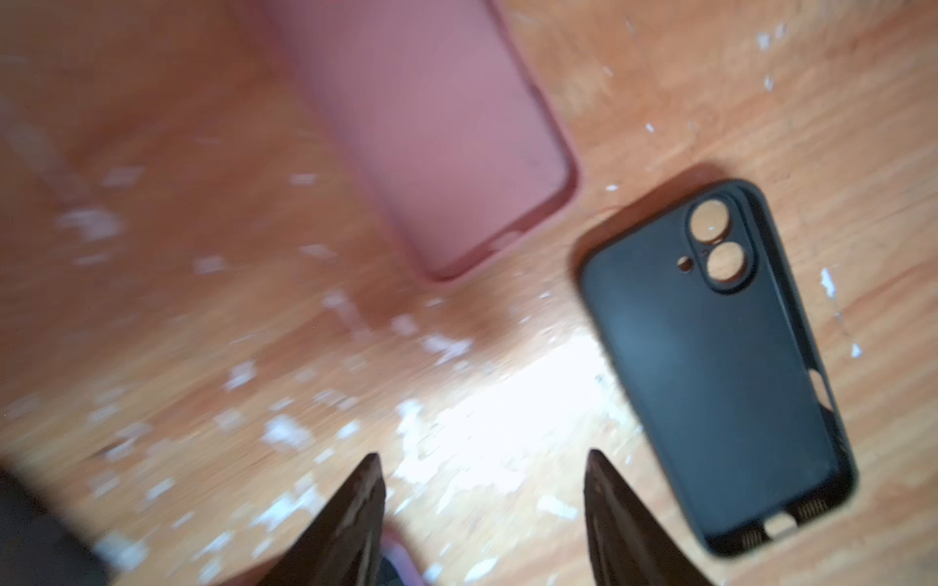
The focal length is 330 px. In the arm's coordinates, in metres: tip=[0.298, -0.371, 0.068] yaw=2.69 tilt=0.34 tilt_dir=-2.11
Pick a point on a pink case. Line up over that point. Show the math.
Pink case: pixel (418, 84)
Where the gripper would land: (469, 391)
Gap right in the picture ~ -0.019 m
Gap up in the picture ~ 0.115 m
Picture right, in the arm's axes = (cos(yaw), sin(yaw)) = (cos(2.69), sin(2.69)) = (-0.900, 0.436)
Picture up, in the arm's axes = (-sin(yaw), cos(yaw)) = (-0.436, -0.900)
Move = gap right * picture right + gap up * picture up = -0.019 * (-0.900, 0.436) + 0.115 * (-0.436, -0.900) = (-0.033, -0.112) m
Target = tip + move = (0.298, -0.371) + (-0.033, -0.112) = (0.265, -0.483) m
Length of the move = sqrt((-0.033)**2 + (-0.112)**2) = 0.117 m
Lined up already (within 0.02 m)? 0.117 >= 0.02, so no
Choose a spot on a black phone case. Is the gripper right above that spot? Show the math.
Black phone case: pixel (711, 348)
Where the gripper would land: (469, 391)
Gap right in the picture ~ 0.100 m
Gap up in the picture ~ 0.018 m
Picture right, in the arm's axes = (cos(yaw), sin(yaw)) = (cos(2.69), sin(2.69)) = (-0.900, 0.436)
Picture up, in the arm's axes = (-sin(yaw), cos(yaw)) = (-0.436, -0.900)
Move = gap right * picture right + gap up * picture up = 0.100 * (-0.900, 0.436) + 0.018 * (-0.436, -0.900) = (-0.098, 0.027) m
Target = tip + move = (0.298, -0.371) + (-0.098, 0.027) = (0.200, -0.344) m
Length of the move = sqrt((-0.098)**2 + 0.027**2) = 0.102 m
Lined up (within 0.02 m)? 0.102 >= 0.02, so no
